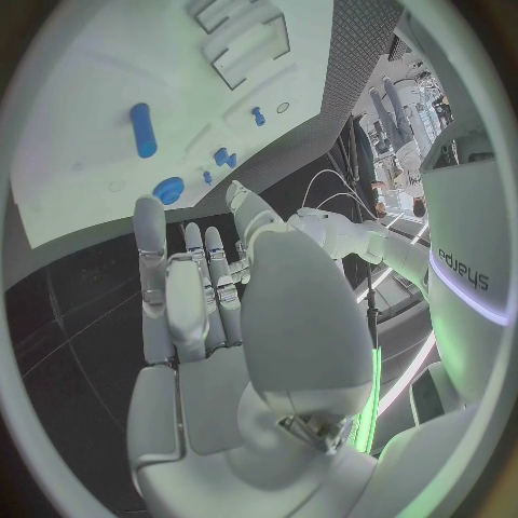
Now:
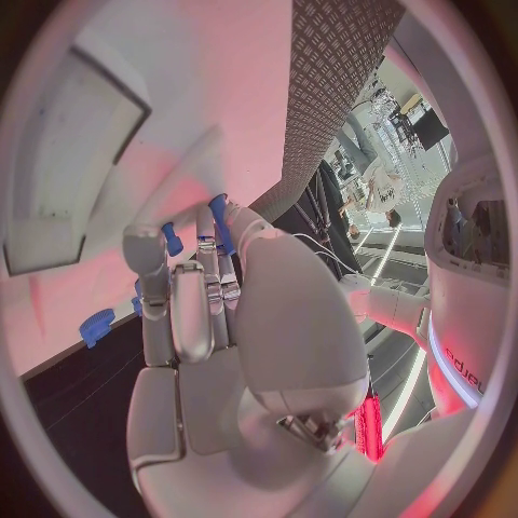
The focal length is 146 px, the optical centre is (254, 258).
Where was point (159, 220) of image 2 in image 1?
[254, 101]
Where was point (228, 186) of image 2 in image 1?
[289, 99]
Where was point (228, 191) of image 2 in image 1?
[288, 103]
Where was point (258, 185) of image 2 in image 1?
[304, 109]
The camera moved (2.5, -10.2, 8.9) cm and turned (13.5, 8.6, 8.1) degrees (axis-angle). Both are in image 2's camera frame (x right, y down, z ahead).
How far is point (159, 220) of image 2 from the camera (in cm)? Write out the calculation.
In image 1: (254, 101)
Lens distortion: too large to triangulate
Depth ~ 9.4 cm
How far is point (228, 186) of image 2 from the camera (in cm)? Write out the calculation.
In image 1: (289, 99)
Lens distortion: too large to triangulate
Depth ~ 13.1 cm
